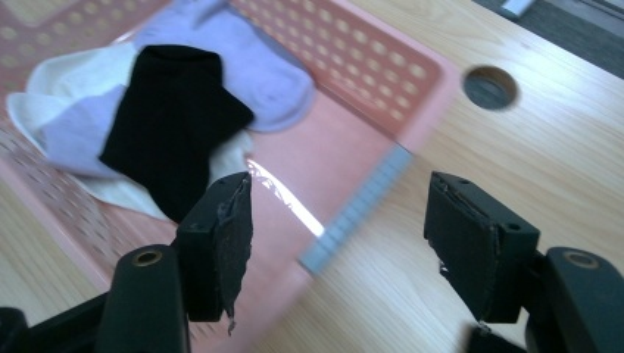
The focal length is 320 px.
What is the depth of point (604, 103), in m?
0.274
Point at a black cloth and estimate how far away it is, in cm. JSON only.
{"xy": [180, 115], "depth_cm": 24.5}
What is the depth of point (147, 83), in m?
0.263
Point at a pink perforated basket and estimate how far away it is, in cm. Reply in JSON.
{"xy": [386, 83], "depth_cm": 22.7}
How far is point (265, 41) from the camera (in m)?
0.283
